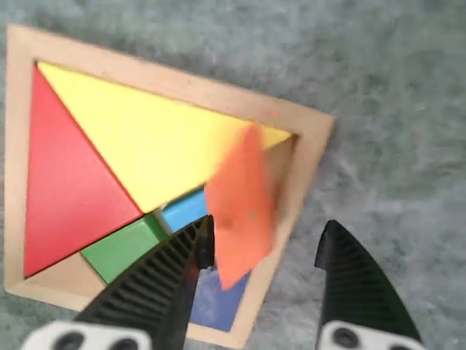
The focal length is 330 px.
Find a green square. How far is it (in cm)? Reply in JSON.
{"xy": [111, 255], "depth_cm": 14.5}
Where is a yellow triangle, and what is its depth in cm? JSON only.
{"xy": [162, 145], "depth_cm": 12.9}
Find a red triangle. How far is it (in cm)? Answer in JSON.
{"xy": [78, 203], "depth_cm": 13.9}
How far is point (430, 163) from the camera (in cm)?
13.5
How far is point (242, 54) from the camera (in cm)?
12.4
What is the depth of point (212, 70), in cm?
12.6
